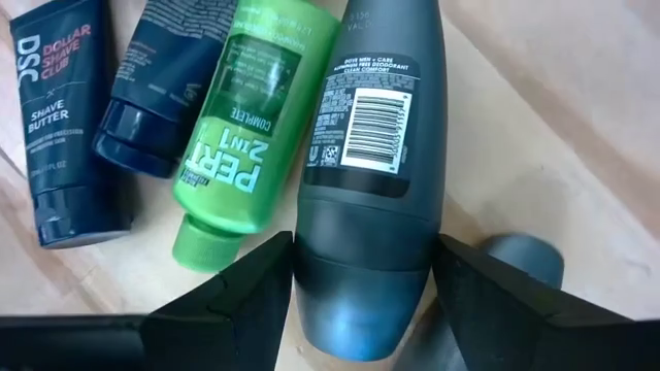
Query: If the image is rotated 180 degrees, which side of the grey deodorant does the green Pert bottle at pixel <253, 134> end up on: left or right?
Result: right
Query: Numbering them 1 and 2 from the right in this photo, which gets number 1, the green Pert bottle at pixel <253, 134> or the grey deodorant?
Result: the grey deodorant
